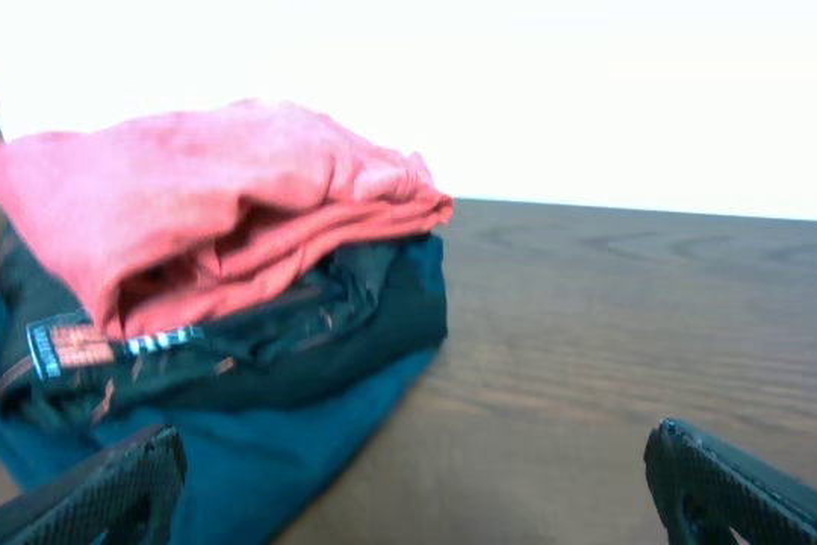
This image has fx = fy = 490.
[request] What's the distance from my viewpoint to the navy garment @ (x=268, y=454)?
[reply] 232 millimeters
